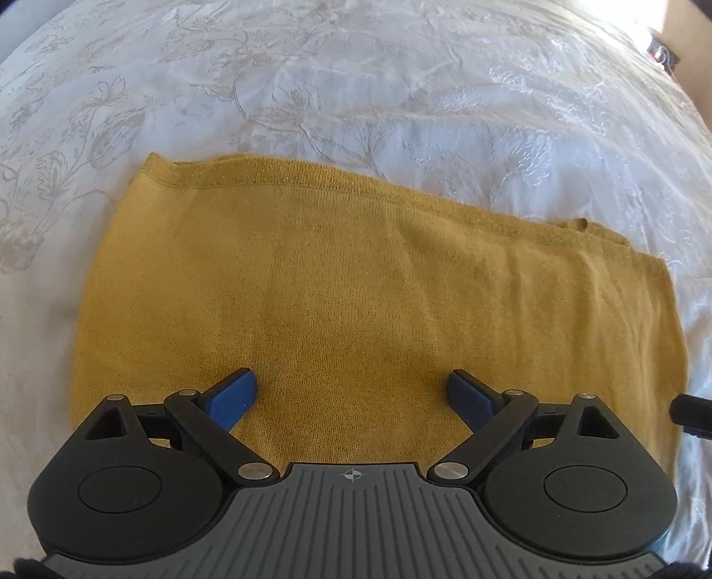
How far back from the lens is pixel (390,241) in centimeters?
~17.1 centimetres
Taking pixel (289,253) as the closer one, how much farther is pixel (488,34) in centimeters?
~15.4 centimetres
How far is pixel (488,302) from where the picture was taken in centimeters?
~16.5 centimetres
